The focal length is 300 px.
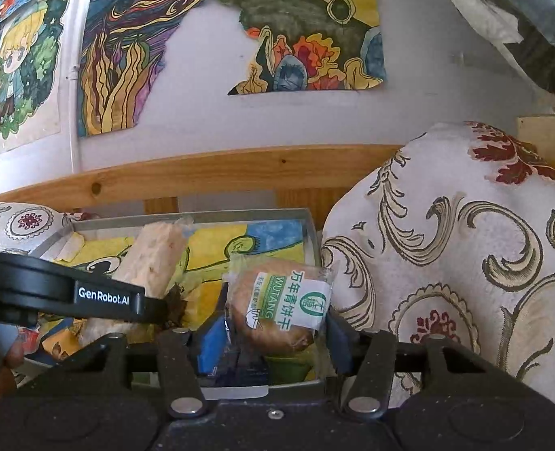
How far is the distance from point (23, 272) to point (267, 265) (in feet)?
0.39

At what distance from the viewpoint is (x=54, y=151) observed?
45.4 cm

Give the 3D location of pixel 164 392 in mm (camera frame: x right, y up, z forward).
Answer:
(-25, -35, 54)

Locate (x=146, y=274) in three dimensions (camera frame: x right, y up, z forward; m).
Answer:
(-0.098, -0.035, 0.208)

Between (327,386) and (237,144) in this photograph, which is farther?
(237,144)

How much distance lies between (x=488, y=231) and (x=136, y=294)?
8.22 inches

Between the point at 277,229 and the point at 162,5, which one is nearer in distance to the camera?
the point at 277,229

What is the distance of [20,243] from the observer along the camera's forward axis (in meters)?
0.30

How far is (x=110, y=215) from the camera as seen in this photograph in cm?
40.8

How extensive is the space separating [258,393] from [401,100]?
44.3 centimetres

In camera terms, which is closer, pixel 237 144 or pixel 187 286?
pixel 187 286

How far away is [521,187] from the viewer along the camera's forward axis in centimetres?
15.5

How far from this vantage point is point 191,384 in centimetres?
6.0

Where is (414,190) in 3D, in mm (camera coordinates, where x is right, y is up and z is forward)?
(117, 31, 239)

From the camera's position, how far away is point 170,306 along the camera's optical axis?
0.773 ft

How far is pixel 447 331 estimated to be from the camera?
0.485 feet

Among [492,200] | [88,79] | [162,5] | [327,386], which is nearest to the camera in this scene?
[327,386]

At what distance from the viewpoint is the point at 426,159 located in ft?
0.81

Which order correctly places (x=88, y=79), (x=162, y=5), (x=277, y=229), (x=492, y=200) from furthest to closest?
(x=88, y=79), (x=162, y=5), (x=277, y=229), (x=492, y=200)

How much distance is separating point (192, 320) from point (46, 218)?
1.036ft

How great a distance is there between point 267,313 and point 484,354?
11.0cm

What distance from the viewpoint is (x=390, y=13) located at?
1.228 ft
